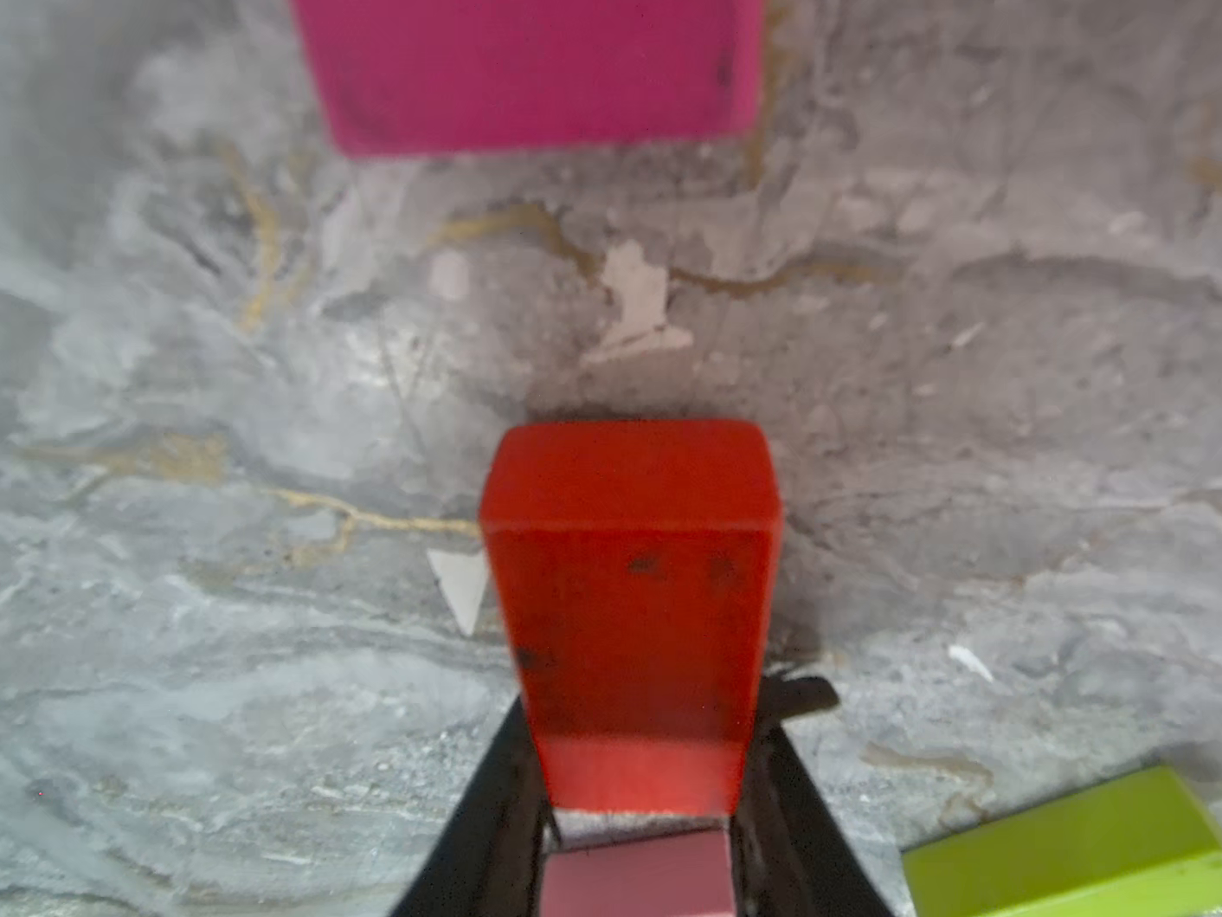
How wide does the red block at 627,515 measure?
Answer:
2.7 centimetres
Find the distance between the red block at 627,515 and the camera.
Answer:
5.3 centimetres
Depth of the pink block at 661,876 from the viewer?
Answer:
12.7 centimetres
